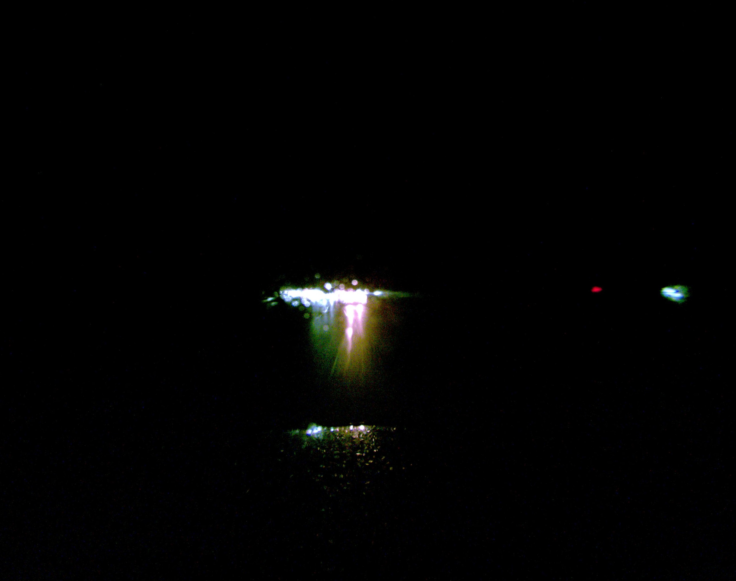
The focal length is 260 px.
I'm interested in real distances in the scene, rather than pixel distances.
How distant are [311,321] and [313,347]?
716 cm

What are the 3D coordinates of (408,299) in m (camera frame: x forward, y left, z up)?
(33.38, -4.99, -0.79)

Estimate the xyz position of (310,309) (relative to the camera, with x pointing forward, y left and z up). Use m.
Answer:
(24.02, 5.49, -1.52)

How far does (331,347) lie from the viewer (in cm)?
788

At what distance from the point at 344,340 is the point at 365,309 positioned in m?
13.8

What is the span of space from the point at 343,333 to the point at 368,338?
65.9 inches

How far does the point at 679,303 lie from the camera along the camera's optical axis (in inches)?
673

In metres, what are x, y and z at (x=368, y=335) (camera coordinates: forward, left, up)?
(9.67, 0.05, -1.57)

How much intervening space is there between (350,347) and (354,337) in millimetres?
1631

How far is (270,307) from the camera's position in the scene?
21.6 metres

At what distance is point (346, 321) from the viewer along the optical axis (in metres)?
14.0

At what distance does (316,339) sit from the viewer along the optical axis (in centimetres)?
929

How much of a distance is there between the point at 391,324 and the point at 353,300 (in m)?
19.4

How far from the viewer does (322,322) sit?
46.3 ft

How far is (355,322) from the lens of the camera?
13.9m

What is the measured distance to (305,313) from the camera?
2044cm

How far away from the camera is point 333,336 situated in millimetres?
9832
